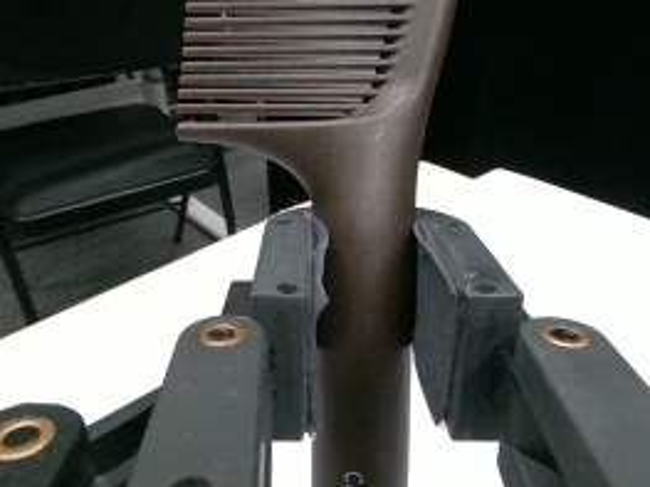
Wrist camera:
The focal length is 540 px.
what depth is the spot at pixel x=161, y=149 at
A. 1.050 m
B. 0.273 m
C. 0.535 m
A. 1.050 m
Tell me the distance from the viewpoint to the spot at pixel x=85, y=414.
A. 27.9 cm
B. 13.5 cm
A. 27.9 cm
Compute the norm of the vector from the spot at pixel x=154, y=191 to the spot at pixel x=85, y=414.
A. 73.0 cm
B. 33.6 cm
A. 73.0 cm
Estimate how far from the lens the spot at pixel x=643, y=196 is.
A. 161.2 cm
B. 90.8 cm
B. 90.8 cm
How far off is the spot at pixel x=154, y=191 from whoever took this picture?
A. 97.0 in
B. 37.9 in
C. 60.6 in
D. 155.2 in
B. 37.9 in
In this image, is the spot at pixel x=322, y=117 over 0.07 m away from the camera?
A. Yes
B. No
A. Yes
